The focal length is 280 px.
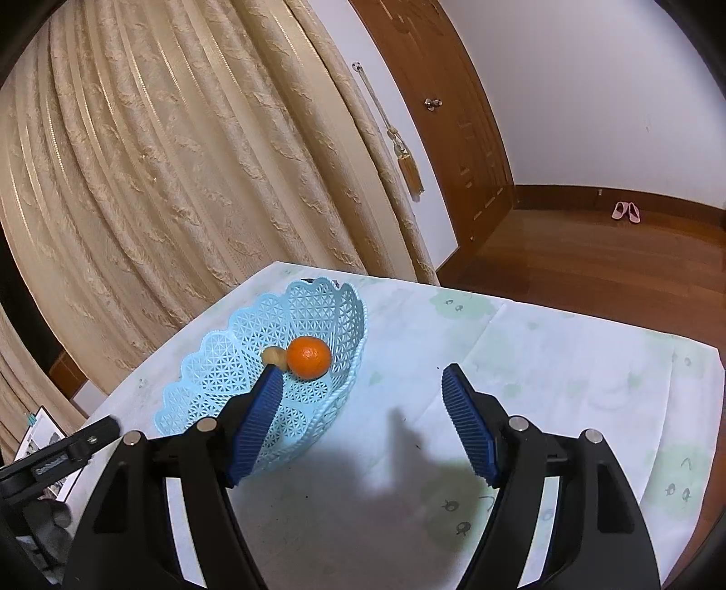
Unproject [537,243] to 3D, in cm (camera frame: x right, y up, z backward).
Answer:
(116.3, 35.6, -152.7)

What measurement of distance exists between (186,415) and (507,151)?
2.46 m

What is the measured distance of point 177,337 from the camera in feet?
1.51

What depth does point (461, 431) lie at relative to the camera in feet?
0.29

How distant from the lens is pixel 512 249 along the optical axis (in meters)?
1.59

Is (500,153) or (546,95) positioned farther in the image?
(500,153)

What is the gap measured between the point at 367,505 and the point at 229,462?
0.346 feet

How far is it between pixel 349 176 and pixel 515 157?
5.777 feet

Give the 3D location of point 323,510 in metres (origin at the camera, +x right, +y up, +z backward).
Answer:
(-0.022, -0.130, -0.133)

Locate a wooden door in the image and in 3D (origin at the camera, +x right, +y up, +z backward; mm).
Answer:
[434,118], at (411, 977, -1257)

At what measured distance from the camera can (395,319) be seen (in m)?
0.26

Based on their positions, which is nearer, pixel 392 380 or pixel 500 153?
pixel 392 380

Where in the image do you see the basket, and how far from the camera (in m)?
[218,376], 0.264 m

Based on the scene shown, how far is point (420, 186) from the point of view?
3.947 ft

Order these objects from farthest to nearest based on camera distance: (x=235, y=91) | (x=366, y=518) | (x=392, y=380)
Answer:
(x=235, y=91)
(x=392, y=380)
(x=366, y=518)

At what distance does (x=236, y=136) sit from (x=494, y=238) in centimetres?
173.9

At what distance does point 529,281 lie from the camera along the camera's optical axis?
1.31m

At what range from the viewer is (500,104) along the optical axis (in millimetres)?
1562

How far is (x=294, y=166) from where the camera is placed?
74.9cm
